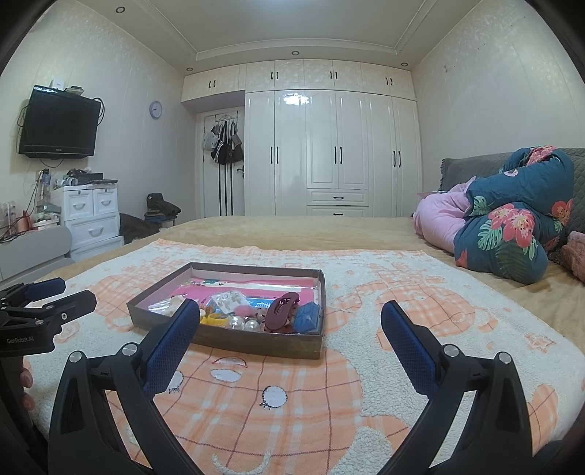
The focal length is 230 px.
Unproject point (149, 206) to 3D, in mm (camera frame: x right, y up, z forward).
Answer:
(-1633, 392, 2214)

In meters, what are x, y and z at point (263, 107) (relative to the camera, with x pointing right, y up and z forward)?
(-0.349, 1.740, 2.571)

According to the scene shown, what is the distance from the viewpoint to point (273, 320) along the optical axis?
0.290 metres

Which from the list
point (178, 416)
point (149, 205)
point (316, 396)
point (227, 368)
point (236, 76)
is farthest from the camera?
point (236, 76)

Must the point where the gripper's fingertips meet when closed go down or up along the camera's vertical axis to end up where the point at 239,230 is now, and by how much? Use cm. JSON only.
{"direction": "up", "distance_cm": 9.3}

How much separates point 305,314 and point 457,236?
2.039 feet

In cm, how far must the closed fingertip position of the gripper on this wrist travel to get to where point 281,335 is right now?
14.0

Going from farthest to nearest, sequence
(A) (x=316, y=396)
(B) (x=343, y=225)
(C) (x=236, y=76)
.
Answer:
(C) (x=236, y=76)
(B) (x=343, y=225)
(A) (x=316, y=396)

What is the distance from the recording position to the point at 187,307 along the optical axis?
9.2 centimetres

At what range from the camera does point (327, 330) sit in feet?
1.014

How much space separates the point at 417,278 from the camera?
0.463 m

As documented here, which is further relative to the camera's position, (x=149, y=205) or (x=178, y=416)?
(x=149, y=205)

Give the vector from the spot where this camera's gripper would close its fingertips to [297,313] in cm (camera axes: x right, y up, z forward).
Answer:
(0.8, -6.6, 17.5)

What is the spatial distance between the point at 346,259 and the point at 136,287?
0.559m

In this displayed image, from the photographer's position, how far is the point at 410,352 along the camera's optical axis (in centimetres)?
7.1

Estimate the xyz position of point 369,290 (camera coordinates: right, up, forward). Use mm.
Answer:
(160, -100, 425)

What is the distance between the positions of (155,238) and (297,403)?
3.353 feet

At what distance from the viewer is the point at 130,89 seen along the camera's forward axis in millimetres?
1519

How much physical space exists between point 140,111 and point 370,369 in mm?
2884

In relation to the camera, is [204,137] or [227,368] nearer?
[227,368]

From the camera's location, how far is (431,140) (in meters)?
2.216

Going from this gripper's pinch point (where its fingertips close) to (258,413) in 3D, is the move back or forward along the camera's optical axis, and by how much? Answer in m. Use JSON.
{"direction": "forward", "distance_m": 0.032}

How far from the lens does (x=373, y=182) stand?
2.680 m

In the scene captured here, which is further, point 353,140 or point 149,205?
point 353,140

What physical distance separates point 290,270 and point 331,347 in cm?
22.0

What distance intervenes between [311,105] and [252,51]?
113.5cm

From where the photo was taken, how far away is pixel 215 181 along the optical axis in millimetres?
3371
